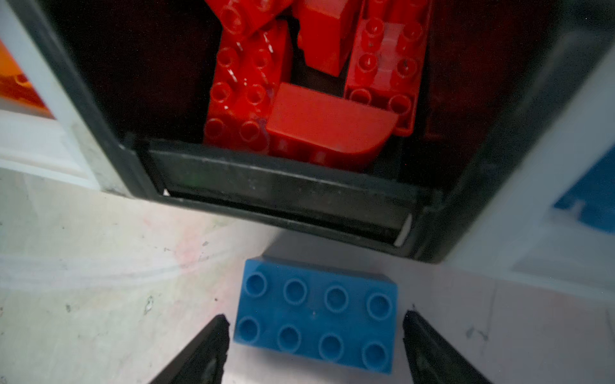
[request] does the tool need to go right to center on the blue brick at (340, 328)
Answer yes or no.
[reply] yes
